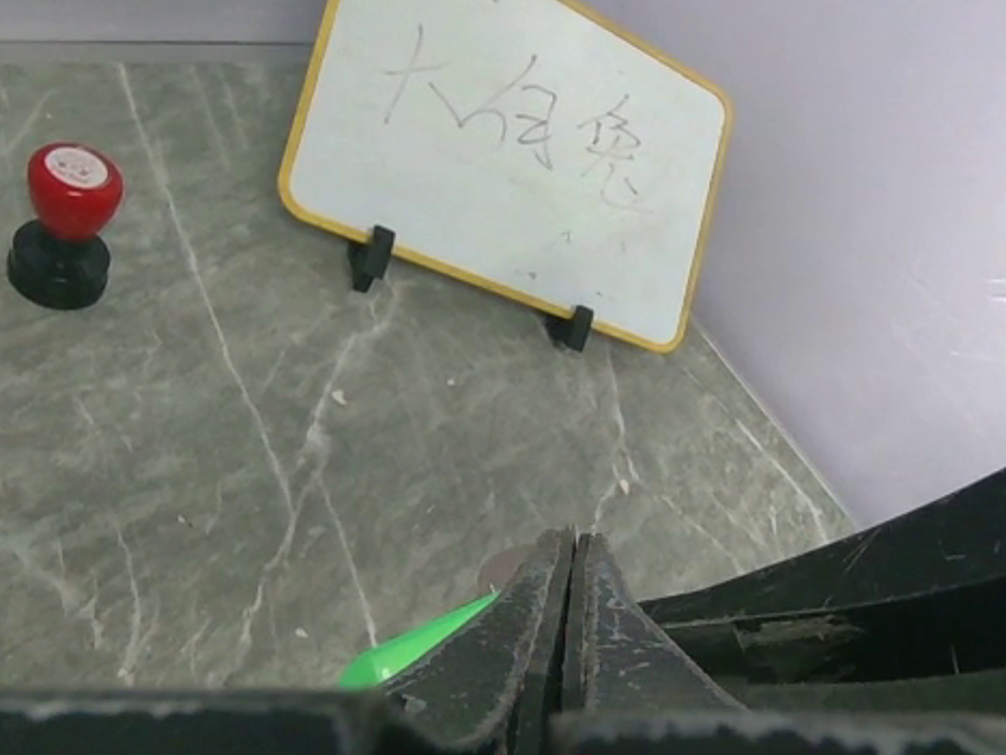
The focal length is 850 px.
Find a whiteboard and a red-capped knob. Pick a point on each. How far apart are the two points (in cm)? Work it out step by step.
Whiteboard: at (536, 155), depth ≈ 56.7 cm
Red-capped knob: at (72, 181), depth ≈ 35.6 cm
Gap across the image ≈ 19.8 cm
Depth gap = 56.7 − 35.6 = 21.1 cm
Straight-line distance = √(gap across the image² + depth gap²) = √(19.8² + 21.1²) = 28.9 cm
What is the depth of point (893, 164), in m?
0.642
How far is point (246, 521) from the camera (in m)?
0.403
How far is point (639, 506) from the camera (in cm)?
56.4
